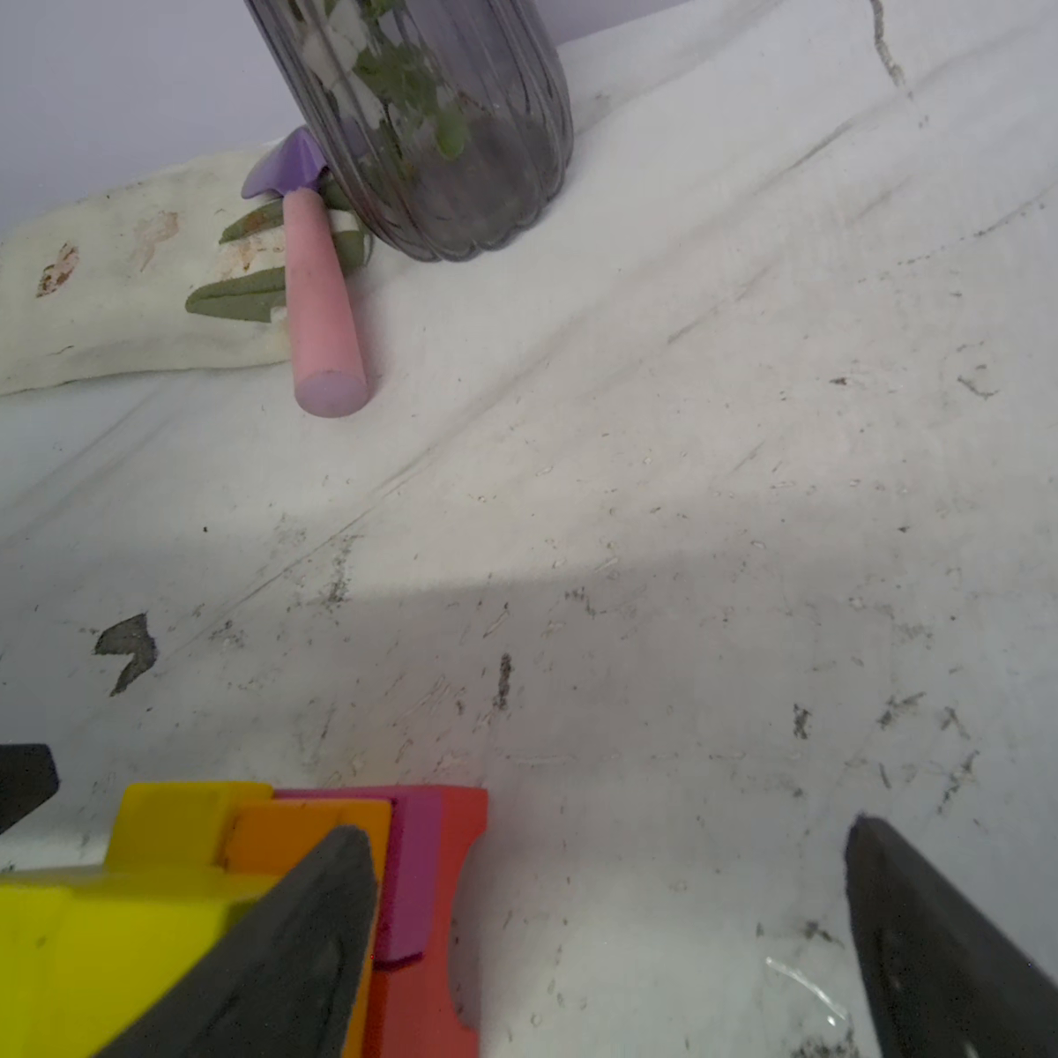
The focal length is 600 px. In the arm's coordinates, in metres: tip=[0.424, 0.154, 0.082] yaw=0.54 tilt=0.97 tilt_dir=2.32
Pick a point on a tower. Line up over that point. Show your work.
Tower: at (175, 897)
Going straight down, the gripper lands at: (667, 846)
Gap right in the image ~ -0.059 m
Gap up in the image ~ -0.005 m
Image right, in the arm's axes = (cos(yaw), sin(yaw)) = (cos(0.54), sin(0.54)) = (0.858, 0.514)
Image up, in the arm's axes = (-sin(yaw), cos(yaw)) = (-0.514, 0.858)
Move = gap right * image right + gap up * image up = -0.059 * (0.858, 0.514) + (-0.005) * (-0.514, 0.858) = (-0.048, -0.035) m
Goal = tip + move = (0.424, 0.154) + (-0.048, -0.035) = (0.376, 0.119) m
Distance to move = sqrt((-0.048)**2 + (-0.035)**2) = 0.059 m
Lined up before moving (within 0.02 m)? 0.059 >= 0.02, so no
